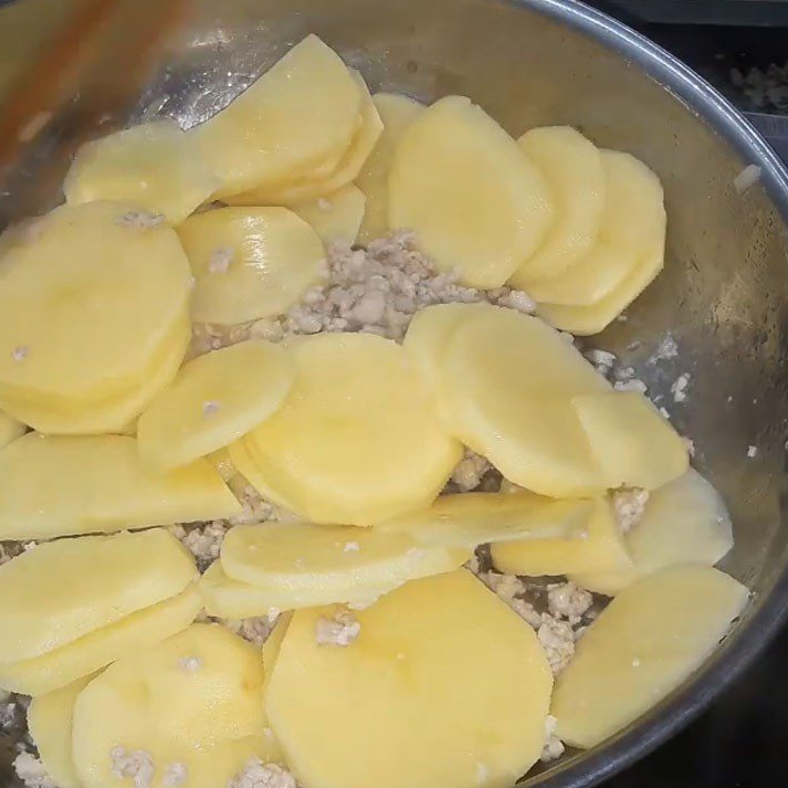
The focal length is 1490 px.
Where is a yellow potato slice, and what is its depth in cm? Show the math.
Location: (413, 701)
Edges: (274, 732), (548, 670)
Size in the image = √((548 - 274)² + (732 - 670)²) = 281 px
Real size ≈ 6.3 cm
Depth = focal length × real size / size in the image = 1490 × 6.3 / 281 = 33.4 cm
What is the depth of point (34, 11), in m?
0.40
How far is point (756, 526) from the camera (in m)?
0.37
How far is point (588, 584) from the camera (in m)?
0.37
